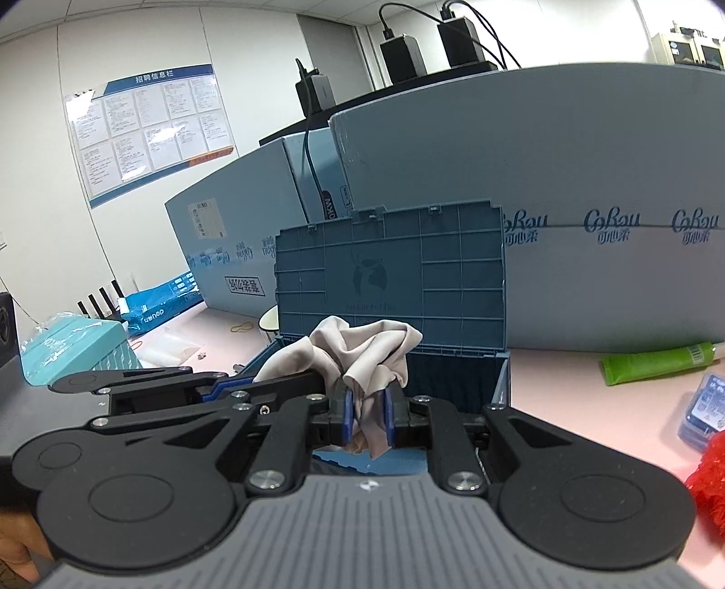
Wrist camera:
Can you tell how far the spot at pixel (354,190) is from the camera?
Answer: 34.9 cm
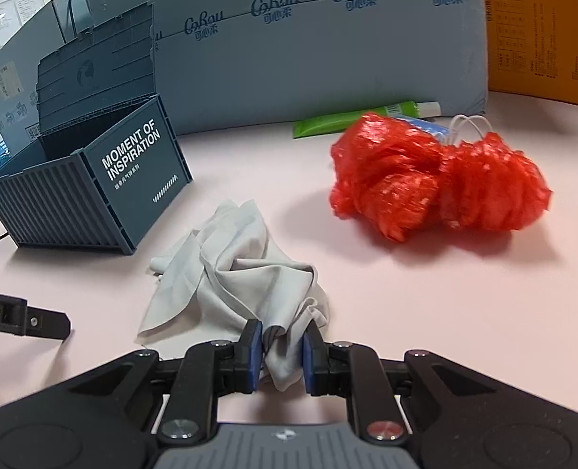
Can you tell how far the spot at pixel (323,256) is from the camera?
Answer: 21.6 cm
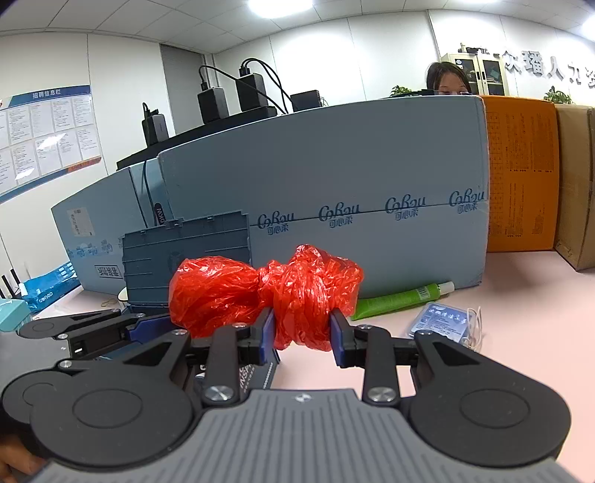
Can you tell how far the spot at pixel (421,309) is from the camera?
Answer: 36.1 cm
